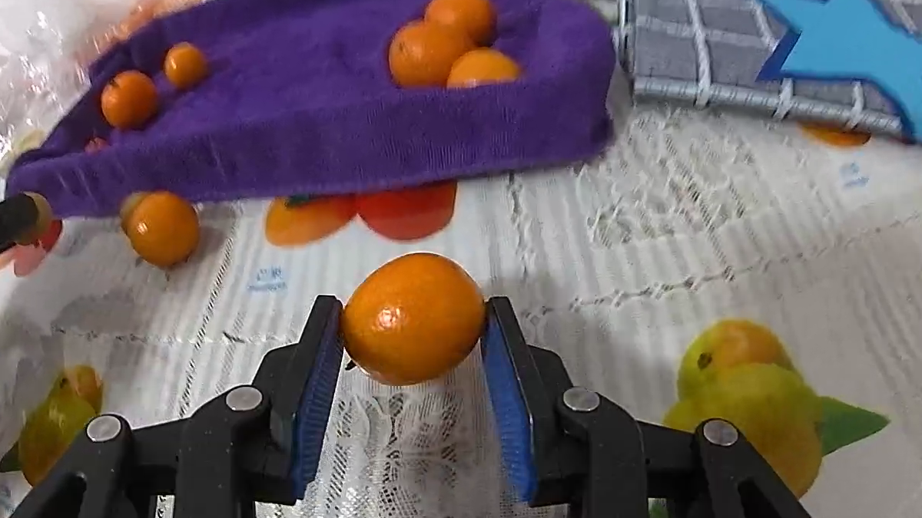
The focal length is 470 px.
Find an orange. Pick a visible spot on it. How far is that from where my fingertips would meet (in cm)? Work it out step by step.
Where the fingertips would meet: pixel (416, 319), depth ≈ 12.9 cm
Orange: pixel (414, 330), depth ≈ 10.1 cm
Ahead = object depth - fingertip depth = 10.1 - 12.9 = -2.8 cm
Right of the fingertips ≈ -0.1 cm
Down from the fingertips ≈ -0.5 cm
Total distance = √(ahead² + right² + down²) = √((-2.8)² + (-0.1)² + (-0.5)²) = 2.8 cm
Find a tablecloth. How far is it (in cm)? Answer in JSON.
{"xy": [671, 221], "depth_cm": 14.9}
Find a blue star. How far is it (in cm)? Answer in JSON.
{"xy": [787, 6], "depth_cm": 18.7}
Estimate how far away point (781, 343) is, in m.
0.107
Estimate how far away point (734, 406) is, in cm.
10.0
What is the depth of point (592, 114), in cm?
17.1
